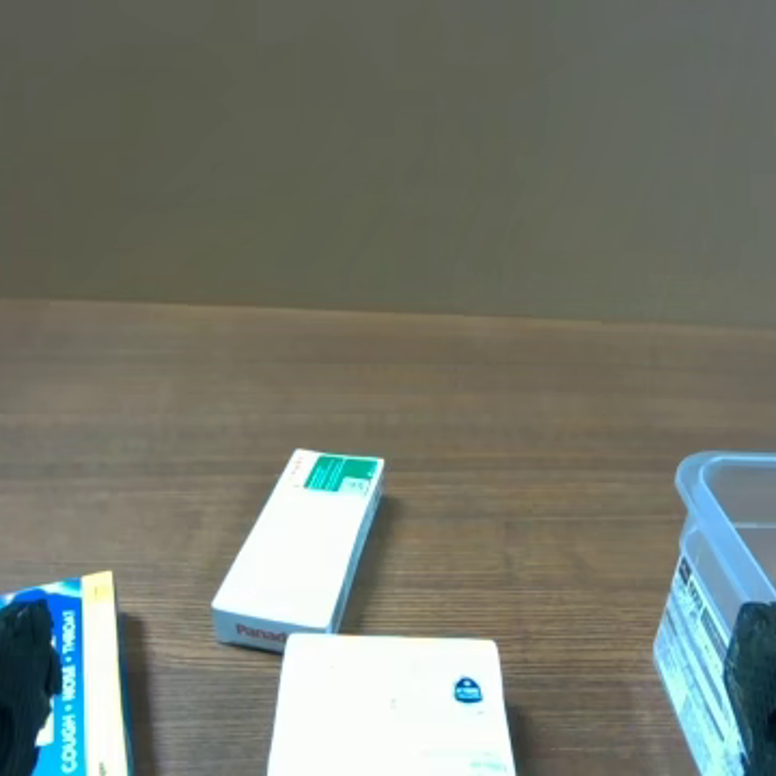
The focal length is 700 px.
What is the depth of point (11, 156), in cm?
54.9
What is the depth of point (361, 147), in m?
0.55
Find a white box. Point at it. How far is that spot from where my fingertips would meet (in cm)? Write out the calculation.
Where the fingertips would meet: at (388, 637), depth ≈ 9.5 cm
White box: at (287, 585), depth ≈ 30.0 cm
Forward = object depth − fingertip depth = 30.0 − 9.5 = 20.5 cm
Right of the fingertips ≈ -4.5 cm
Down from the fingertips ≈ 5.0 cm
Total distance = √(forward² + right² + down²) = √(20.5² + (-4.5)² + 5.0²) = 21.6 cm
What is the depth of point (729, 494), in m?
0.28
